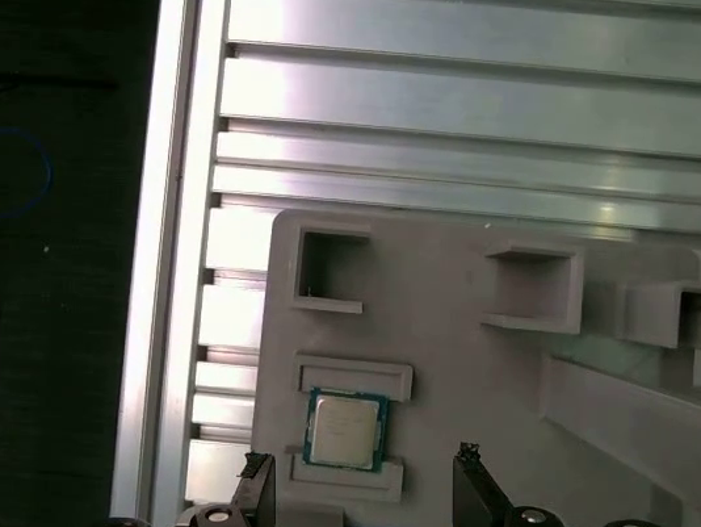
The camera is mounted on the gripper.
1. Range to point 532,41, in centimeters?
roughly 27.5 cm
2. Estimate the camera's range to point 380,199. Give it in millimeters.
roughly 271 mm
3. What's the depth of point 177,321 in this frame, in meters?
roughly 0.266 m
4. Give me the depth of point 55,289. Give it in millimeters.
roughly 1107 mm
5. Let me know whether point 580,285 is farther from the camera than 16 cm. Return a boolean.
true
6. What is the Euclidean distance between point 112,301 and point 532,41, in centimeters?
roughly 105.5 cm
